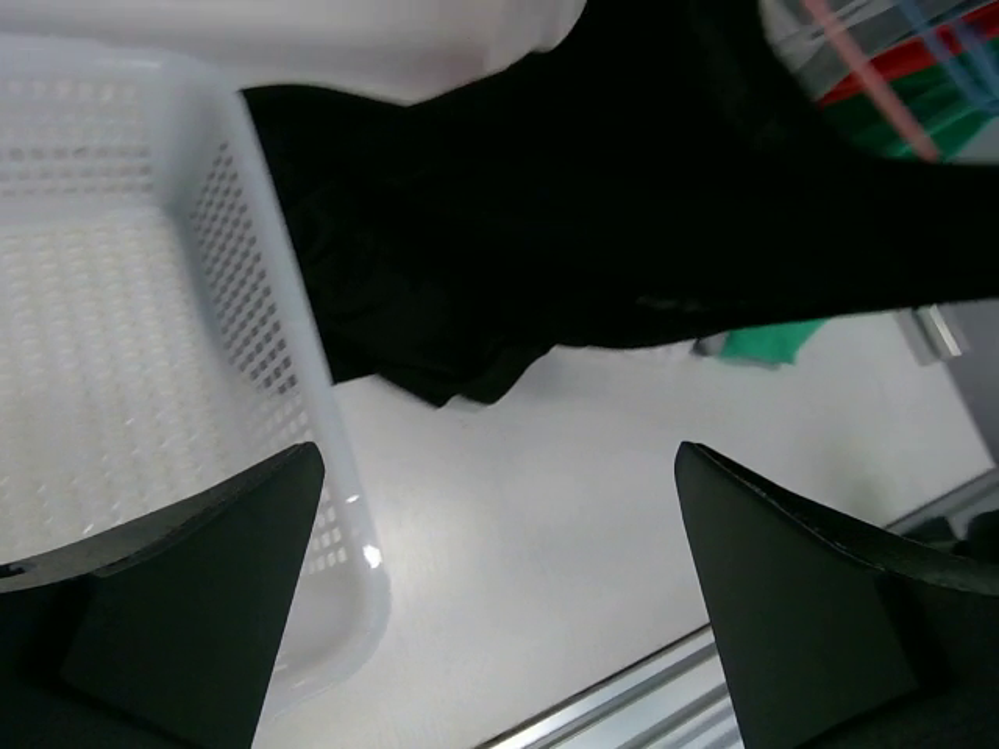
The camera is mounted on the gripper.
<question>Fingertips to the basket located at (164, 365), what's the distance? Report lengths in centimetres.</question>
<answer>31.2</answer>
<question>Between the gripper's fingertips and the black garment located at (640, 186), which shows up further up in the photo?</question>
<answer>the black garment located at (640, 186)</answer>
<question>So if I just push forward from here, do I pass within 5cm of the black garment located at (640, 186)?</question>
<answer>no</answer>
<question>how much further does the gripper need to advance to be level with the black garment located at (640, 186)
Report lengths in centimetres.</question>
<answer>22.1</answer>
